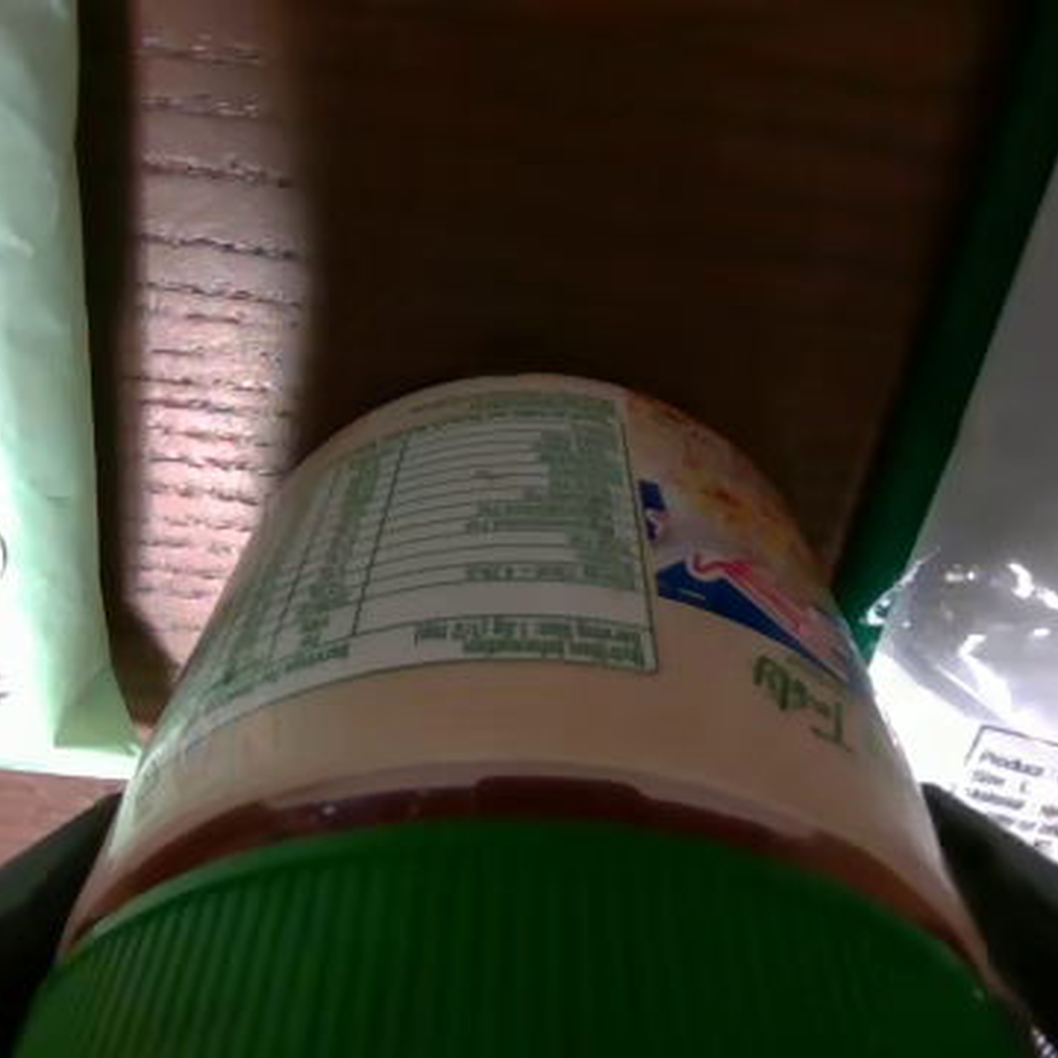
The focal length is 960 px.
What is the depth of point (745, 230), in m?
0.094
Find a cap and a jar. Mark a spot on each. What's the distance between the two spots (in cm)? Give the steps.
Cap: pixel (480, 936), depth: about 4.9 cm
Jar: pixel (521, 824), depth: about 5.4 cm
Offset in the image plane: about 0.5 cm
Depth offset = 5.4 - 4.9 = 0.5 cm
Distance = sqrt(offset in the image plane^2 + depth offset^2) = sqrt(0.5^2 + 0.5^2) = 0.7 cm
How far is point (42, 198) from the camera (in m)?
0.081
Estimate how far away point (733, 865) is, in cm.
5.4
